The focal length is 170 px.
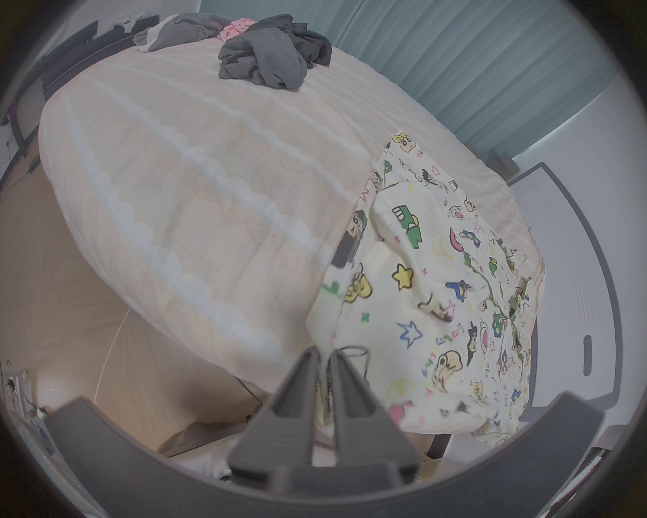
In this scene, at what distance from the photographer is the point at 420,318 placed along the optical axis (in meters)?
0.133

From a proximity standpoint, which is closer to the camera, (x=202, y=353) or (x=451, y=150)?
(x=202, y=353)

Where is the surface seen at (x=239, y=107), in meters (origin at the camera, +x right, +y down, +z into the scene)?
(-0.103, -0.188, 0.160)

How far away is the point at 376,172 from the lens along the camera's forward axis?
0.634 feet

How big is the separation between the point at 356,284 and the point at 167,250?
136 mm

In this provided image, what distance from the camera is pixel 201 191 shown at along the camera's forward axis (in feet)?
0.366

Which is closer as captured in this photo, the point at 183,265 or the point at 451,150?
the point at 183,265

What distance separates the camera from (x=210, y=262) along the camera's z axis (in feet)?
0.339

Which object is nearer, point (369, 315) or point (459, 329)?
point (369, 315)

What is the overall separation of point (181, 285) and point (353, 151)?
0.228 metres

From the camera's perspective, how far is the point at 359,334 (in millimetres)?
111

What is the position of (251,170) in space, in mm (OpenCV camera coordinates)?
(-62, -77, 135)

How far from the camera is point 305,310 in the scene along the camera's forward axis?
0.116 m

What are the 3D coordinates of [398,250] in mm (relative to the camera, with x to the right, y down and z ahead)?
(67, -8, 146)

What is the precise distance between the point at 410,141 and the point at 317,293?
1.115 ft

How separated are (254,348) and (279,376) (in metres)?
0.028

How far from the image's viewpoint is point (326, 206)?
0.150m

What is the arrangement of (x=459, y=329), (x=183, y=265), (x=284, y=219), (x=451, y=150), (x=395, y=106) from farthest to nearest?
(x=451, y=150) > (x=395, y=106) > (x=459, y=329) > (x=284, y=219) > (x=183, y=265)

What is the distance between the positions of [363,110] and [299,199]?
1.001ft

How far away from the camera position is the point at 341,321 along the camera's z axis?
11.1 cm

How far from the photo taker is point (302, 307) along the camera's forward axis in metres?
0.116

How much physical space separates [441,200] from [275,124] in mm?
290

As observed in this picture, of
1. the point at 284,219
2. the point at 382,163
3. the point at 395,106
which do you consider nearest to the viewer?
the point at 284,219
